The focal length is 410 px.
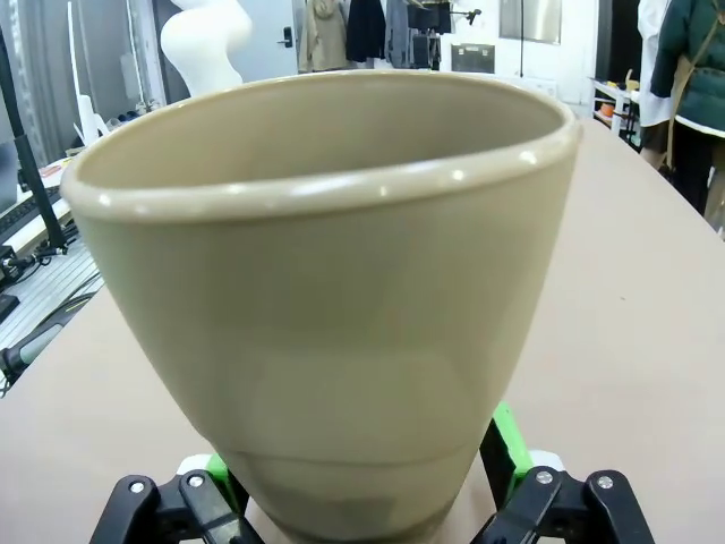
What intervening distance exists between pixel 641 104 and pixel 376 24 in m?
2.417

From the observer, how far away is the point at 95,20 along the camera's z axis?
2137mm

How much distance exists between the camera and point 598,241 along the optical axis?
32.2 centimetres

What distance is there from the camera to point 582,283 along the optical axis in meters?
0.276

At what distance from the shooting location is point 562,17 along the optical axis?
109.84 inches

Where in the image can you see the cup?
[340, 316]

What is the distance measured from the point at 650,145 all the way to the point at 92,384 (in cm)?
229.1

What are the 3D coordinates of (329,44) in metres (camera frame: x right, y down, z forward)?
(-0.311, -2.166, 3.243)

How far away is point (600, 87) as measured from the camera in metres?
2.360

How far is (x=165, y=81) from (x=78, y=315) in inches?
184.82

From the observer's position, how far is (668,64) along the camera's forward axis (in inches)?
46.00

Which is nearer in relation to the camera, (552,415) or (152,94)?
(552,415)

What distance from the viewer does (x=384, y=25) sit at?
3149mm

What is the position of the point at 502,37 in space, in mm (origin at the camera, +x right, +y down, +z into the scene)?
(1226, -2200, 3037)

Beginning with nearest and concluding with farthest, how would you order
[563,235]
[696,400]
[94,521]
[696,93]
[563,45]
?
1. [94,521]
2. [696,400]
3. [563,235]
4. [696,93]
5. [563,45]

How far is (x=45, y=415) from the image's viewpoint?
197 mm

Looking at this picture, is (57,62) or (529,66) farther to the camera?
(529,66)

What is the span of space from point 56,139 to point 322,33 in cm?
238.6
